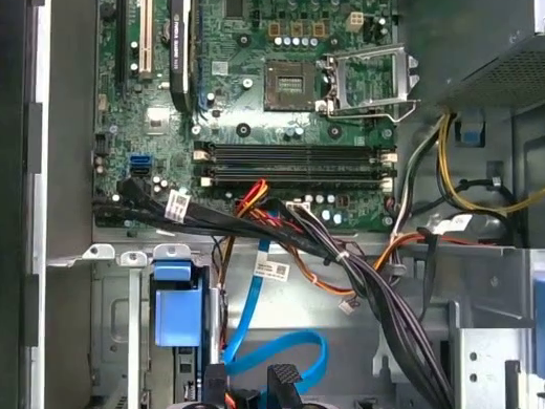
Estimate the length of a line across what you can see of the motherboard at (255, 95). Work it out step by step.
Physical size ~ 24.4 cm
Edge pixels: (98, 90), (406, 101)
Size in the image = sqrt((406 - 98)**2 + (101 - 90)**2) = 308 px
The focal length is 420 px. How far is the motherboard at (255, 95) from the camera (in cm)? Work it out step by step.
Distance = focal length * physical size / size in the image = 420 * 24.4 / 308 = 33.3 cm
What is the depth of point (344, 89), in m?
0.336
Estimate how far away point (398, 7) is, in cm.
35.1
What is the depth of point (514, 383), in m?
0.194
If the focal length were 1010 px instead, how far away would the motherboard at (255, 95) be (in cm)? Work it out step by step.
Distance = focal length * physical size / size in the image = 1010 * 24.4 / 308 = 80.0 cm
